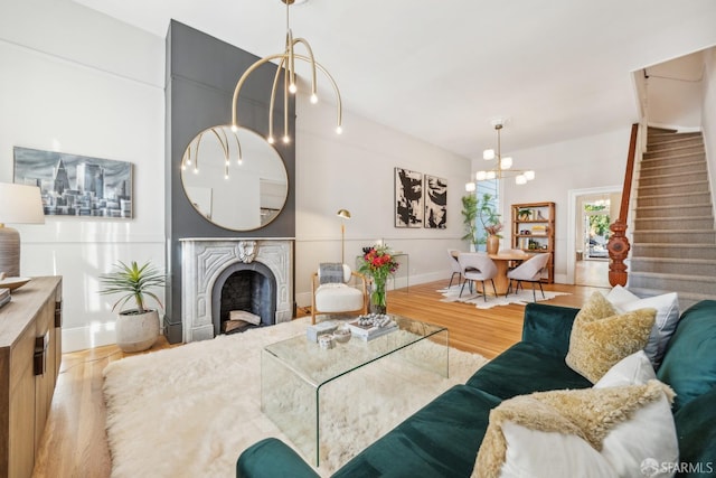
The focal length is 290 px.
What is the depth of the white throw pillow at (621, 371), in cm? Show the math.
Opposite edges: (594, 385), (653, 365)
Physical size ≈ 17.7 cm
Size in the image = √((653 - 594)² + (385 - 365)²) = 62 px
Depth = focal length · physical size / size in the image = 290 · 17.7 / 62 = 82.8 cm
